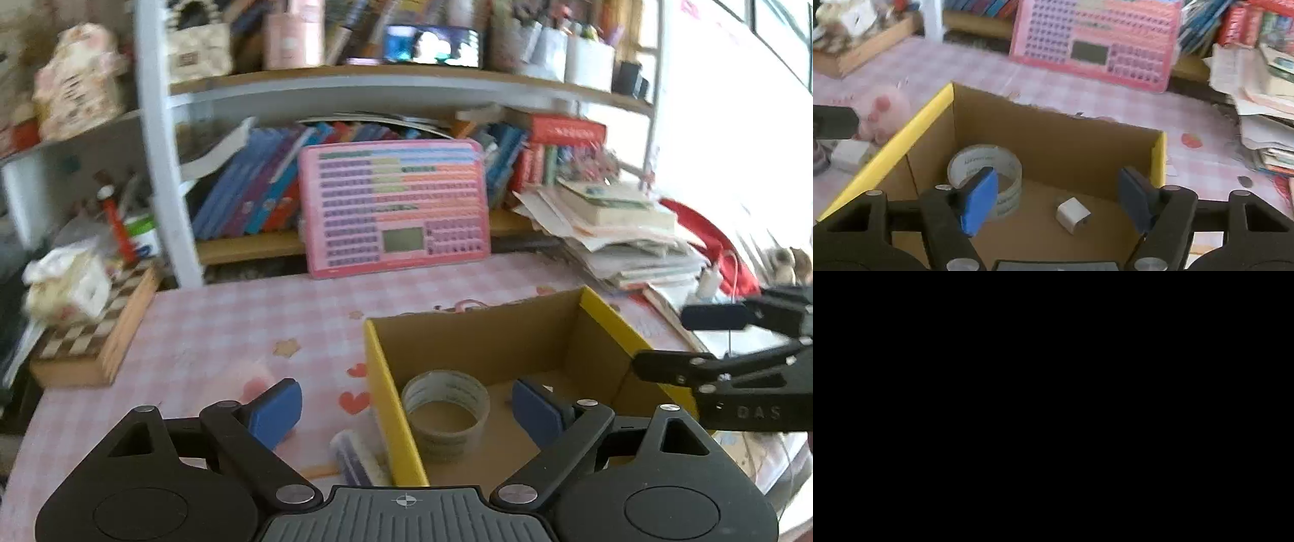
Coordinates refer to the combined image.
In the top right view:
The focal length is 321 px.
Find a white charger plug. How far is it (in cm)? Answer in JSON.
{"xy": [1073, 215], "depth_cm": 31.9}
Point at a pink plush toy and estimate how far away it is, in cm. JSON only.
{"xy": [883, 111], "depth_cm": 38.1}
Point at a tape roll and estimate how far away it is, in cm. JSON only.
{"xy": [1011, 200], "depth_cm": 32.9}
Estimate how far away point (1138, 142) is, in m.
0.314
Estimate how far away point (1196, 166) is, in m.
0.433
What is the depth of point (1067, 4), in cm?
60.4
